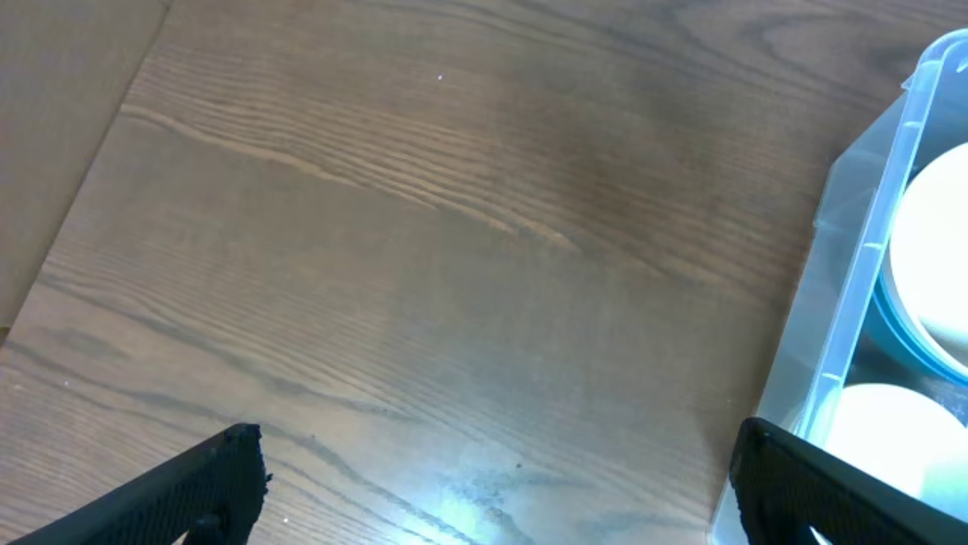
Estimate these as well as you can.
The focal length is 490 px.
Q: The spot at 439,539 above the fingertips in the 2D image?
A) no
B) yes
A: A)
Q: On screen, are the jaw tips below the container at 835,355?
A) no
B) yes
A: B)
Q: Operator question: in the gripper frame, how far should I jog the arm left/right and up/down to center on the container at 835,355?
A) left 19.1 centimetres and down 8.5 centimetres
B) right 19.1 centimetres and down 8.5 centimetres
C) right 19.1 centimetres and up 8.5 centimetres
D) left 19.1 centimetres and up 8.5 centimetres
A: B)
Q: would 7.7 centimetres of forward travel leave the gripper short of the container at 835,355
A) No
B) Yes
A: B)
